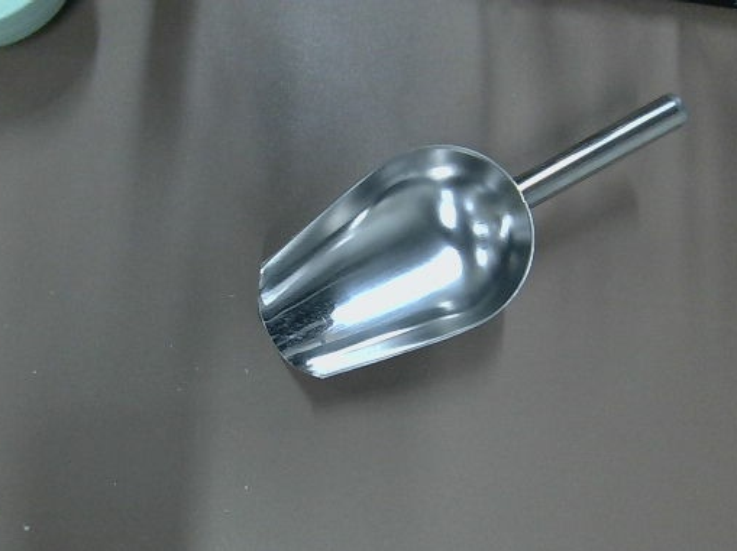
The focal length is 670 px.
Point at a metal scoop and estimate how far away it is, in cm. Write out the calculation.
Position in the image: (420, 253)
Edges: (449, 147), (505, 305)
Apparent size = sqrt((505 - 449)**2 + (305 - 147)**2) = 168 px
Real size ~ 8.6 cm
Depth = focal length * real size / apparent size = 670 * 8.6 / 168 = 34.3 cm
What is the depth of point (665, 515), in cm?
36.9
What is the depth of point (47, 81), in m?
0.38
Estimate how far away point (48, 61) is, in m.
0.38
